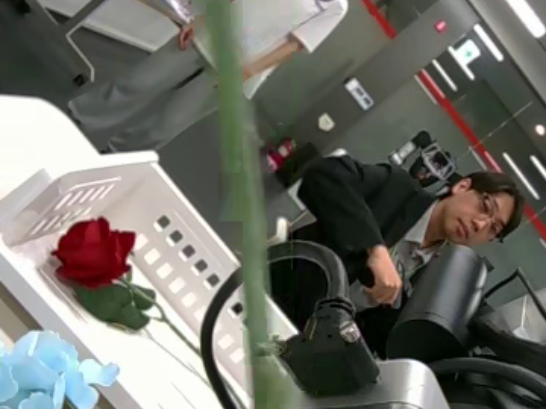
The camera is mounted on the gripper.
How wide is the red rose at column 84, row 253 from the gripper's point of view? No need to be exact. 7 centimetres
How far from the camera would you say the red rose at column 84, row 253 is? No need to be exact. 63 centimetres
